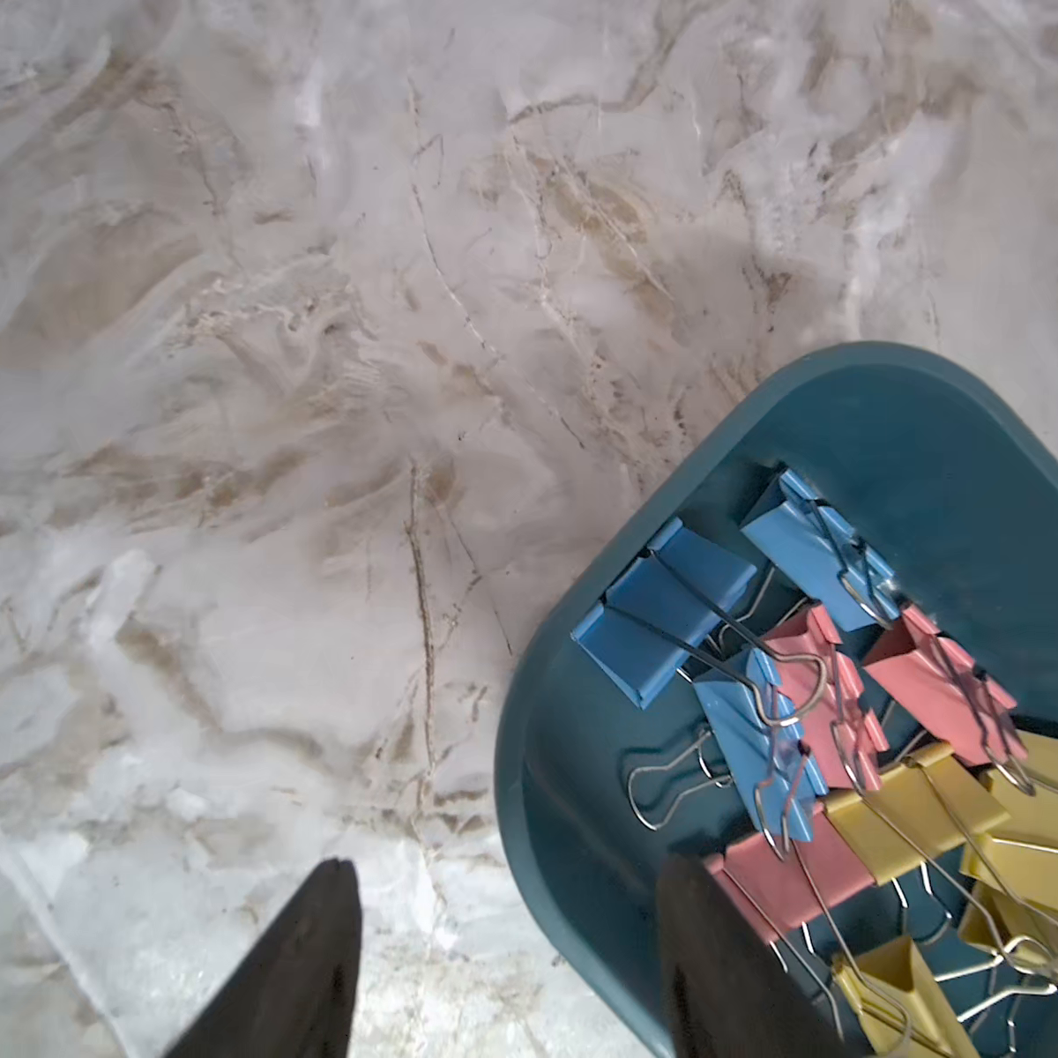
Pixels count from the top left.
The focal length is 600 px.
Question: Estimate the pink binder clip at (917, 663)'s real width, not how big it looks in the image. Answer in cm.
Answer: about 2.6 centimetres

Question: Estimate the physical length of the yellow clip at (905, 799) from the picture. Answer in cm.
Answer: about 4.8 centimetres

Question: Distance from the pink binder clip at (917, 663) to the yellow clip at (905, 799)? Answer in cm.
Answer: about 4.1 centimetres

